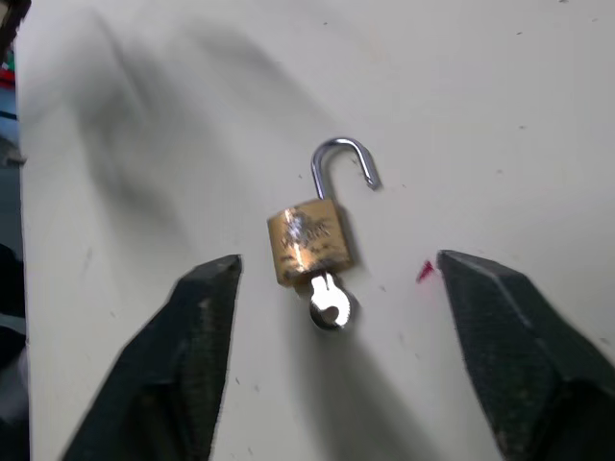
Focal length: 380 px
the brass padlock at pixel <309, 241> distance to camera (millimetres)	112
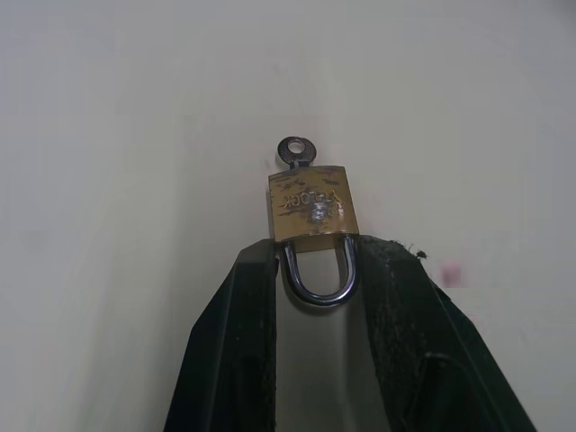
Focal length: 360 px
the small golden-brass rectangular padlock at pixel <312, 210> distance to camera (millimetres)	96
